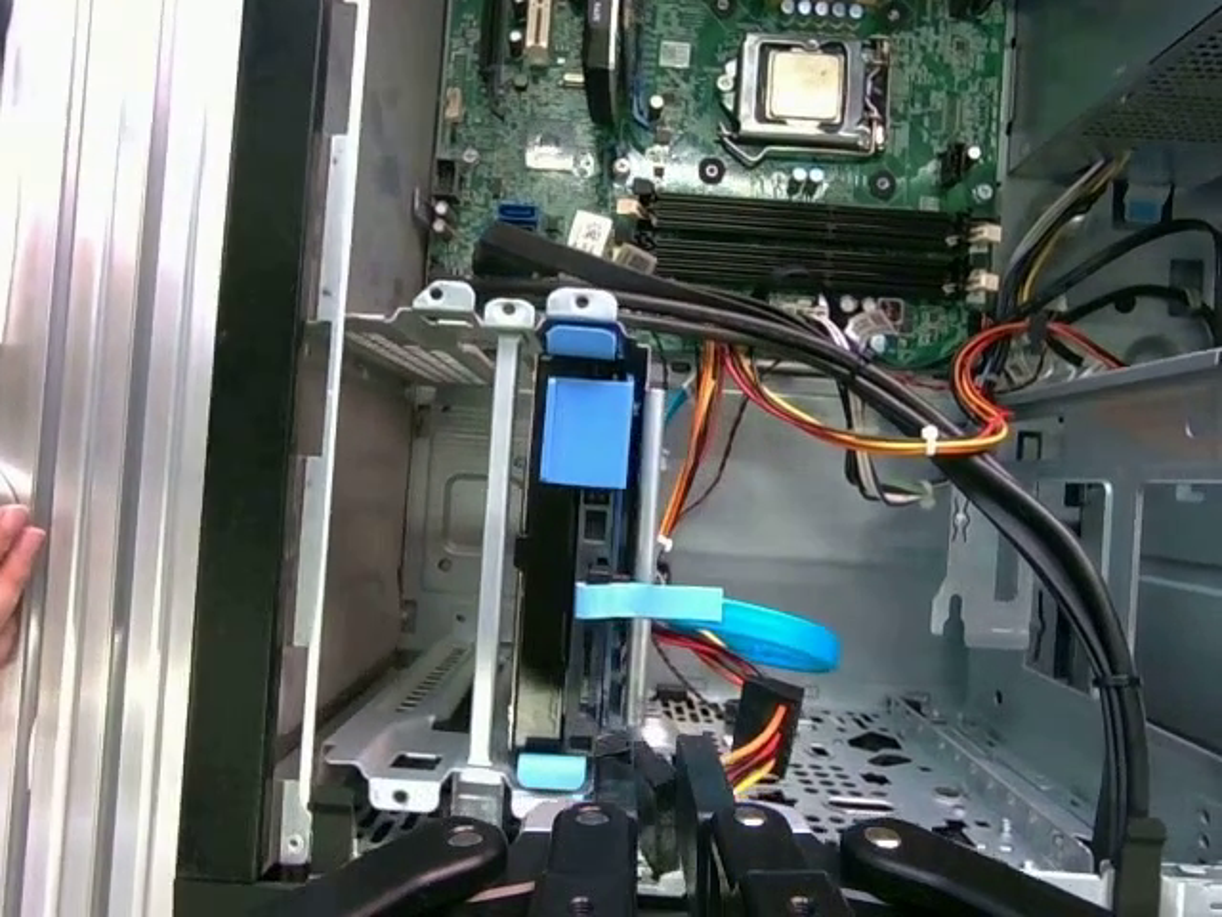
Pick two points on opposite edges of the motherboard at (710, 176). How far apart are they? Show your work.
Physical size ≈ 24.1 cm
Edge pixels: (435, 169), (994, 185)
Size in pixels = √((994 − 435)² + (185 − 169)²) = 559 px
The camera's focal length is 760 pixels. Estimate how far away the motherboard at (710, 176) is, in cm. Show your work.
Distance = focal length × physical size / size in pixels = 760 × 24.1 / 559 = 32.8 cm
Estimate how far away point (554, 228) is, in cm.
32.6
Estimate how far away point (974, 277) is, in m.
0.310
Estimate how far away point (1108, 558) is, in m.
0.236
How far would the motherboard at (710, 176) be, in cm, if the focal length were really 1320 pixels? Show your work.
Distance = focal length × physical size / size in pixels = 1320 × 24.1 / 559 = 56.9 cm
